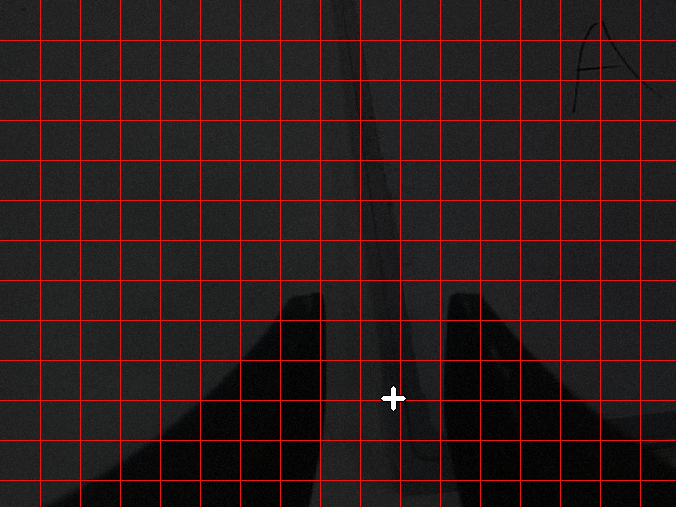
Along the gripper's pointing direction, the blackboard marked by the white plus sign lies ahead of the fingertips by fifteen centimetres.
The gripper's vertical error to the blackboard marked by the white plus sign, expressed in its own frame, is fourteen centimetres down.
